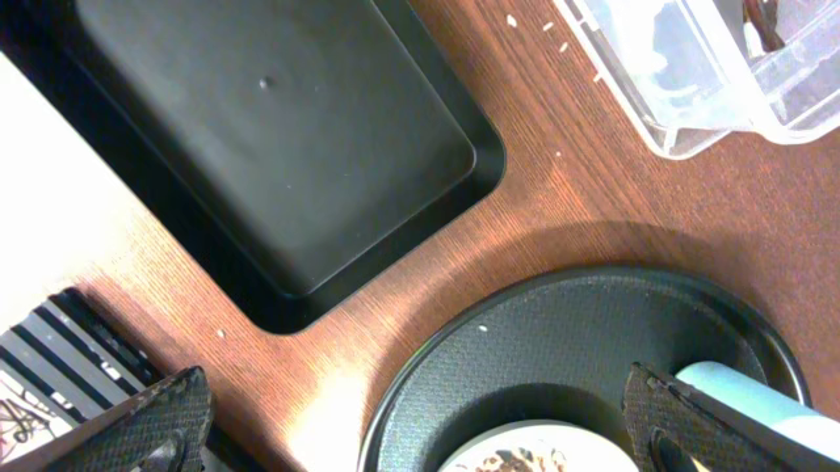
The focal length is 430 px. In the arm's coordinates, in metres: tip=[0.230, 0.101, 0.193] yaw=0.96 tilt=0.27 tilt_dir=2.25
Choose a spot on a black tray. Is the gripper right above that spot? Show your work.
Black tray: pixel (529, 359)
Spot straight below the gripper: (398, 228)
Offset right in the image: about 0.100 m
Offset up in the image: about -0.103 m
Image right, in the arm's axes = (cos(yaw), sin(yaw)) = (cos(0.96), sin(0.96)) = (0.574, 0.819)
Image up, in the arm's axes = (-sin(yaw), cos(yaw)) = (-0.819, 0.574)
Move = offset right * image right + offset up * image up = 0.100 * (0.574, 0.819) + (-0.103) * (-0.819, 0.574) = (0.142, 0.023) m
Target = tip + move = (0.230, 0.101) + (0.142, 0.023) = (0.372, 0.124) m
Length of the move = sqrt(0.142^2 + 0.023^2) = 0.144 m
Lined up (within 0.02 m)? 0.144 >= 0.02, so no
